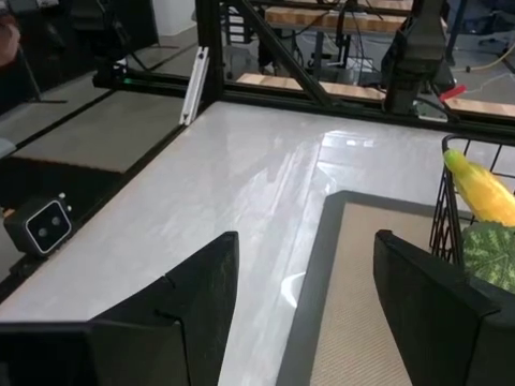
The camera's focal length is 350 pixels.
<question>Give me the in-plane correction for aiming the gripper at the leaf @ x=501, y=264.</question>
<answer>right by 0.132m; down by 0.068m</answer>
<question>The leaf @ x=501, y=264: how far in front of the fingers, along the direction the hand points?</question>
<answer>approx. 0.098m</answer>
